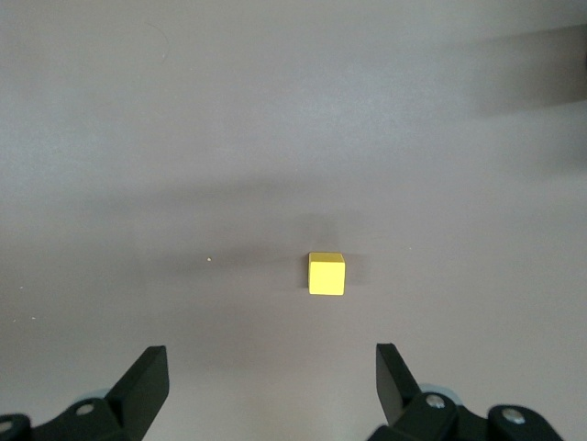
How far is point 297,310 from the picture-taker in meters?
0.571

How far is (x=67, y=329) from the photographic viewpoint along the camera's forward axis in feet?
1.916

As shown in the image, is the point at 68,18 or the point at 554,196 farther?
the point at 554,196

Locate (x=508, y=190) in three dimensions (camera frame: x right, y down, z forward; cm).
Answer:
(31.6, -4.7, 52.4)

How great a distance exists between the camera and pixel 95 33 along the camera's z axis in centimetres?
48.8

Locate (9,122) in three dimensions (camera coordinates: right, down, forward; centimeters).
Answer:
(-41.9, -14.5, 51.5)

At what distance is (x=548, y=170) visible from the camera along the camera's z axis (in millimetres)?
517

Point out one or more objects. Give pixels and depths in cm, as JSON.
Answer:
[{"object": "yellow block", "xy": [326, 275], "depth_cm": 51.2}]

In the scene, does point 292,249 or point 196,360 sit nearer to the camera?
point 292,249

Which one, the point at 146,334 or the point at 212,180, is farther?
the point at 146,334

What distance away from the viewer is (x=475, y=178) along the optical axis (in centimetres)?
52.1

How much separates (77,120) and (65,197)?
117 millimetres

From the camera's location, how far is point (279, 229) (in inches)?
21.39

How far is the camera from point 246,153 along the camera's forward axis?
1.707 ft

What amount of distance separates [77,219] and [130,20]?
30.0cm

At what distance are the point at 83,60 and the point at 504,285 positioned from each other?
0.712m

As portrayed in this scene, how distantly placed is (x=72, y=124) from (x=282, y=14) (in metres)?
0.341

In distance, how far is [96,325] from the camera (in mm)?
582
